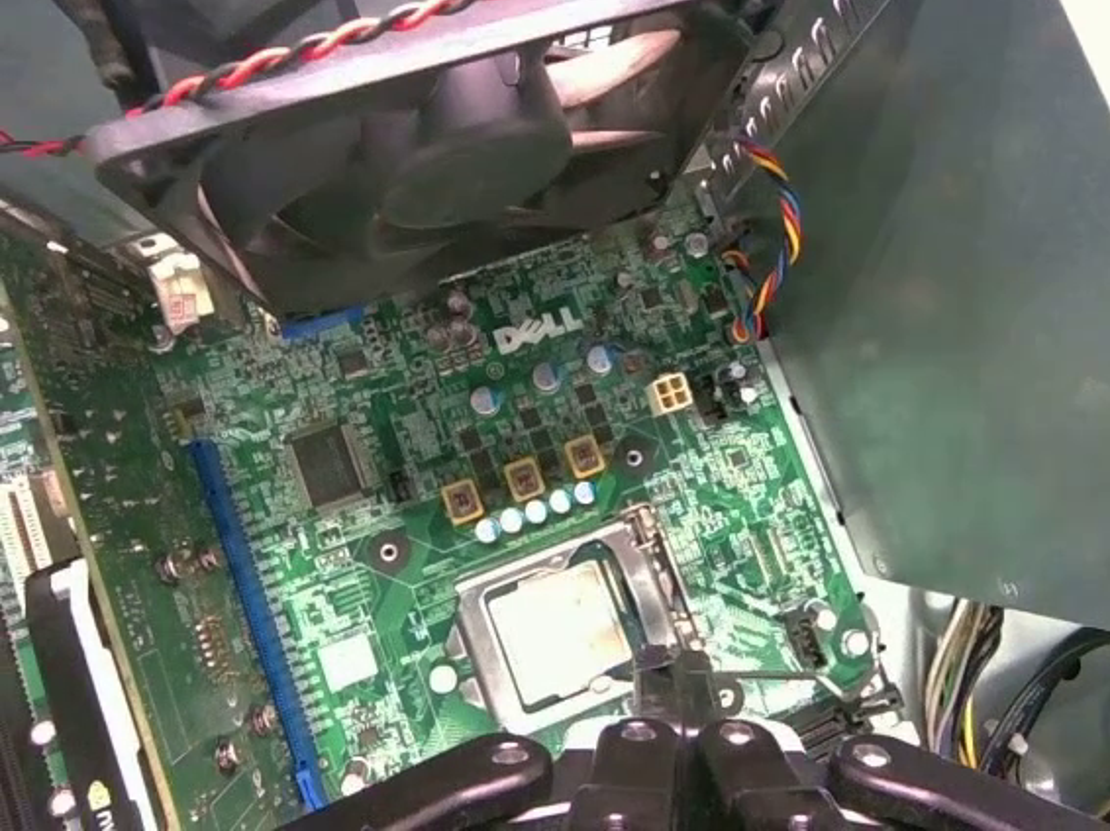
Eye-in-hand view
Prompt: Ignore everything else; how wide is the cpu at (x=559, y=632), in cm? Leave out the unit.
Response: 3.4

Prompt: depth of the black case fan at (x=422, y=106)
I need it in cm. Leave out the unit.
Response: 12.1

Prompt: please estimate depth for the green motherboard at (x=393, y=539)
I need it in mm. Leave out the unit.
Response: 219

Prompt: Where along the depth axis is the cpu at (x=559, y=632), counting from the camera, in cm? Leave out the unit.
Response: 21.7

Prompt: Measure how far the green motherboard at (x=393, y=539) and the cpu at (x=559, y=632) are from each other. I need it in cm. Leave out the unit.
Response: 5.4

